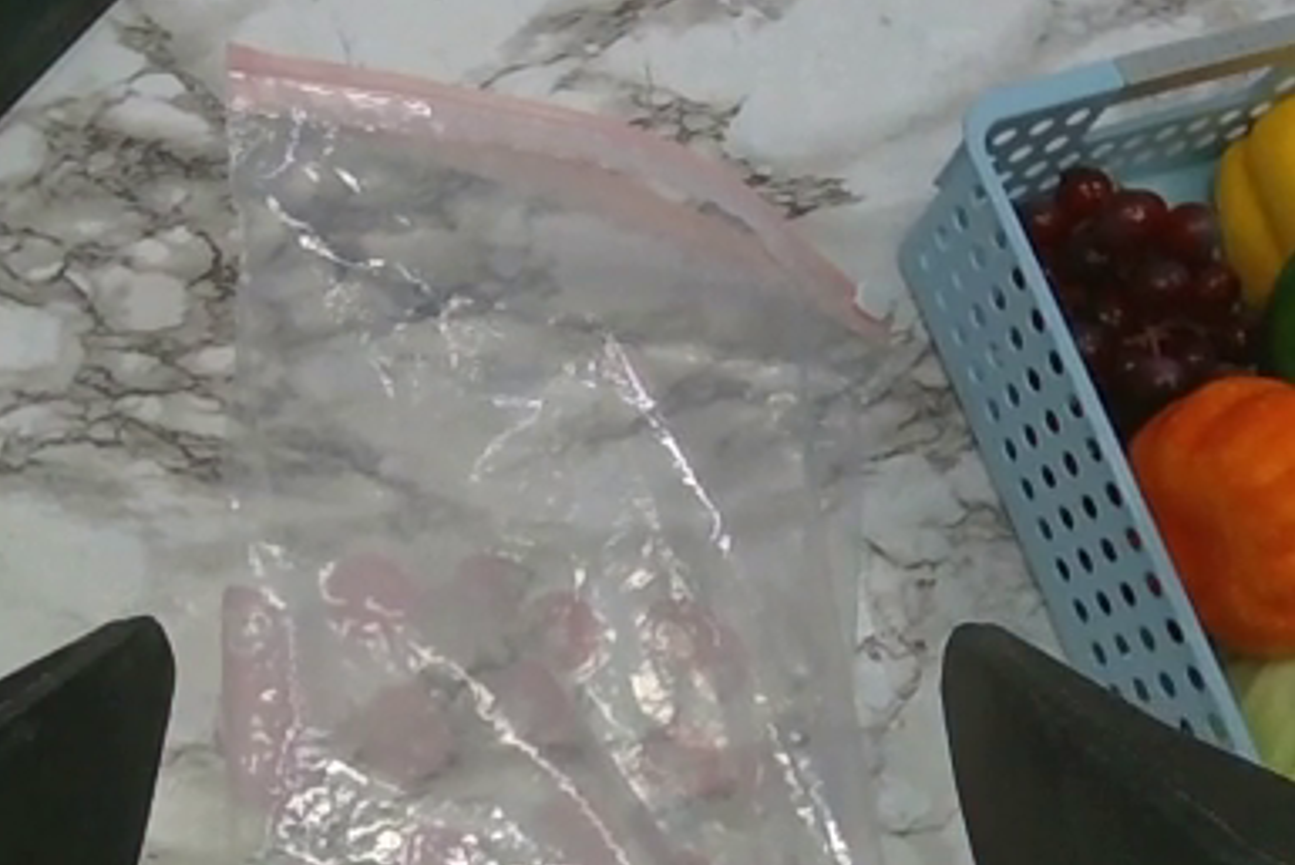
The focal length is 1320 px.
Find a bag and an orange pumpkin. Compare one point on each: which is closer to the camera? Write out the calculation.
Bag: pixel (546, 742), depth ≈ 42.1 cm
Orange pumpkin: pixel (1269, 496), depth ≈ 36.0 cm
Compare the depths: 36.0 < 42.1
Closer to the camera: orange pumpkin
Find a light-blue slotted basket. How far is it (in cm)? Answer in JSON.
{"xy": [1152, 116], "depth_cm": 46.3}
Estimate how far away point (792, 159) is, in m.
0.499
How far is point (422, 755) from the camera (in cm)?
41.3
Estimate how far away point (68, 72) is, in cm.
45.5
